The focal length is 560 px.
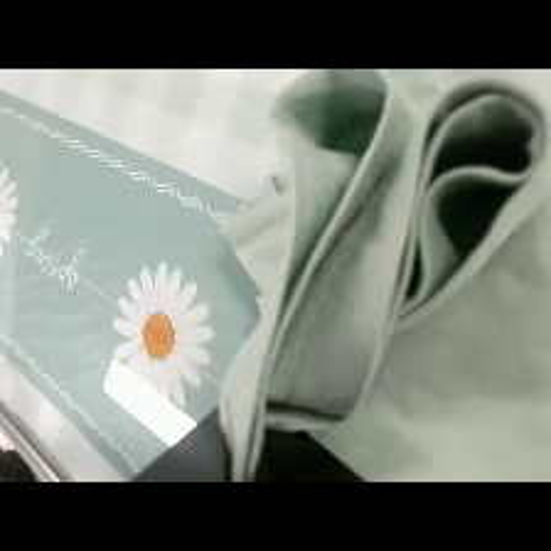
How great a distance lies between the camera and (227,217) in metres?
0.422

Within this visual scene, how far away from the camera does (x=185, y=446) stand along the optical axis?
152 millimetres

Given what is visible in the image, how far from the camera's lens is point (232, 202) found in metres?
0.420

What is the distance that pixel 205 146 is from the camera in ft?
1.438

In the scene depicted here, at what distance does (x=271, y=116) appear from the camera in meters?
0.398

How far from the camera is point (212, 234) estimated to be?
1.416 ft

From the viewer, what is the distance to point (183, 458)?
14.3 cm

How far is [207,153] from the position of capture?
1.432 ft

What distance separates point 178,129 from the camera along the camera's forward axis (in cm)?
45.8
